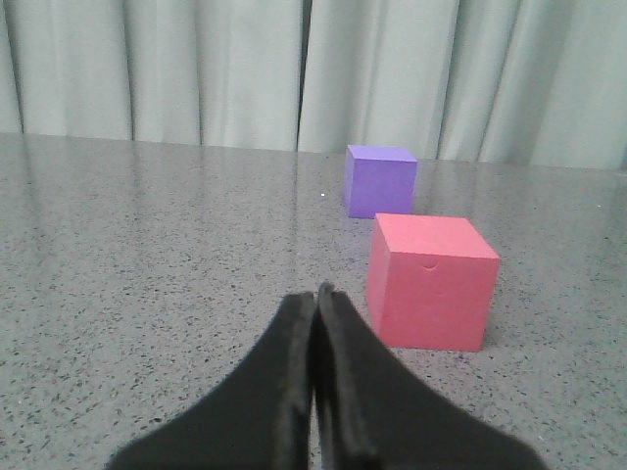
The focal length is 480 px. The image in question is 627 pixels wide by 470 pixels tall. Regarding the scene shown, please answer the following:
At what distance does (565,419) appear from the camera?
237 millimetres

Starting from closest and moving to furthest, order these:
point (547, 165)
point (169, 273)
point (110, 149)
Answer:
point (169, 273)
point (110, 149)
point (547, 165)

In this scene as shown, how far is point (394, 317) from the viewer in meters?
0.275

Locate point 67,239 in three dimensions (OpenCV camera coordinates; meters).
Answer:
(-0.193, 0.019, 0.380)

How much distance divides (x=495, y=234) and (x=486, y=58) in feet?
1.021

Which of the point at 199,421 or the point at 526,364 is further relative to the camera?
the point at 526,364

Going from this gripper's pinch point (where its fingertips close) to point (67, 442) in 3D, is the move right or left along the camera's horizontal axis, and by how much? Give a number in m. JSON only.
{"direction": "left", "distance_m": 0.102}

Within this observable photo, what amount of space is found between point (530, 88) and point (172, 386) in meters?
0.640

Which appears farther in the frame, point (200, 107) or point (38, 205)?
point (200, 107)

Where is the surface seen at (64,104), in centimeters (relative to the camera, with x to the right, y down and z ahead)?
(-33.9, -15.1, 66.1)

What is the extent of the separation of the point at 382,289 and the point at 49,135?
0.602 m

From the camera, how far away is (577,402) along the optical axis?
0.249m

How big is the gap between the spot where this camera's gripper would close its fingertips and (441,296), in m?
0.169

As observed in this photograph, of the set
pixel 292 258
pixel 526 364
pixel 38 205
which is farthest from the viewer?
pixel 38 205

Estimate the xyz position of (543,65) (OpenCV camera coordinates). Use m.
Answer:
(0.318, -0.209, 0.678)

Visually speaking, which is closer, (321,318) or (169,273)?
(321,318)

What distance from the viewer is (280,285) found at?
1.103ft

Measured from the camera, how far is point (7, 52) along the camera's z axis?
64.0 centimetres

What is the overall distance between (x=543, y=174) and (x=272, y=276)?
1.633 feet

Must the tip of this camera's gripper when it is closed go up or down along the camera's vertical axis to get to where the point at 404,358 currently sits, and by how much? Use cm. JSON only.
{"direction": "down", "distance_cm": 4.7}

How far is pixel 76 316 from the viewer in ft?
0.936

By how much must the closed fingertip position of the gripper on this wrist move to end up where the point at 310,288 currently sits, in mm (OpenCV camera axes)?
(-3, 18, 221)

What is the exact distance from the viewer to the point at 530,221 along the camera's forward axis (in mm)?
499

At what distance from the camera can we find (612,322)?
326 mm

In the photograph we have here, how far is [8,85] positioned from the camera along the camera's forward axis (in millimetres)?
655

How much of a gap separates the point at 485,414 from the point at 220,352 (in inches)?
5.44

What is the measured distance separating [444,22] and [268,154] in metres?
0.289
